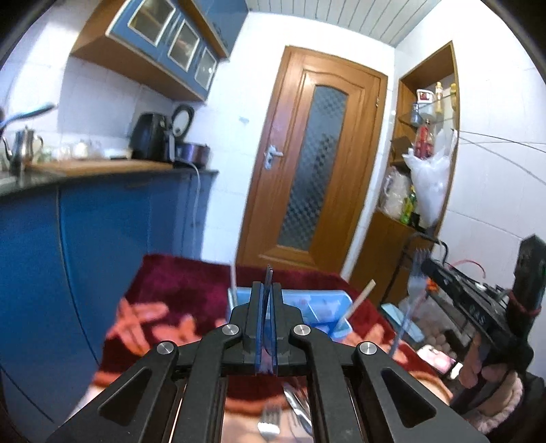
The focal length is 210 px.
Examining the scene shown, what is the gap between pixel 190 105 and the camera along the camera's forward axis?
4.492ft

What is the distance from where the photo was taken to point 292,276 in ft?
1.92

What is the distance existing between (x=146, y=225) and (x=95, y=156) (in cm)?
41.5

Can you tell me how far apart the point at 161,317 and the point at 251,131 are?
1.42 m

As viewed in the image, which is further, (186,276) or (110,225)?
(110,225)

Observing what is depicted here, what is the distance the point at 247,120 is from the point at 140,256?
1178mm

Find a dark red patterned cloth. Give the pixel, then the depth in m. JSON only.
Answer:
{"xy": [170, 292], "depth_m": 0.380}

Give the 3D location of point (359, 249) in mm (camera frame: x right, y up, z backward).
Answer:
(707, -127, -1533)

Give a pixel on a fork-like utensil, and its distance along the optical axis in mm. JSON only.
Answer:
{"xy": [414, 289], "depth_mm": 191}

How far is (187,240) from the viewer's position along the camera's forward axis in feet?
4.34

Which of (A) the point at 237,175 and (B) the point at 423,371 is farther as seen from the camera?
(A) the point at 237,175

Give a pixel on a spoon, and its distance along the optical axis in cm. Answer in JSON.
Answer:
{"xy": [296, 406], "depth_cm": 20.7}

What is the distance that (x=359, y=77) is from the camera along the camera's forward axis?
1201 millimetres

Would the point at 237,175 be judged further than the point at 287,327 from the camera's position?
Yes

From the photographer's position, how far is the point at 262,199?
4.992 ft

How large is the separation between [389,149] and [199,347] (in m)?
1.64

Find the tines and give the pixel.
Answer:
(269, 272)

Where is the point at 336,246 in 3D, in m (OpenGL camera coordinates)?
(0.526, -0.106, -1.583)

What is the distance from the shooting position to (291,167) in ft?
4.74

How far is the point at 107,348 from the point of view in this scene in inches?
8.24

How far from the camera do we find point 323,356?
2.44 inches
